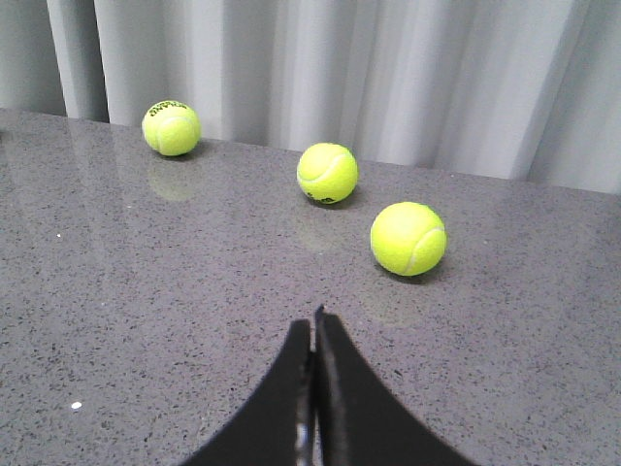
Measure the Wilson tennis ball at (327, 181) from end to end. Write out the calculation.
Physical size: about 6.5 cm
Endpoints: (327, 143), (327, 203)
Size in pixels = 203 - 143 = 60 px
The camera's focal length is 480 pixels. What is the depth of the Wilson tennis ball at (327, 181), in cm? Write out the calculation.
Depth = focal length * physical size / size in pixels = 480 * 6.5 / 60 = 52.0 cm
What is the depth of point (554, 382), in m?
0.349
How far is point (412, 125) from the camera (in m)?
0.628
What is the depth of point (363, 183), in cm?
59.3
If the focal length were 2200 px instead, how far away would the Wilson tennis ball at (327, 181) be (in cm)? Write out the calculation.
Depth = focal length * physical size / size in pixels = 2200 * 6.5 / 60 = 238.3 cm
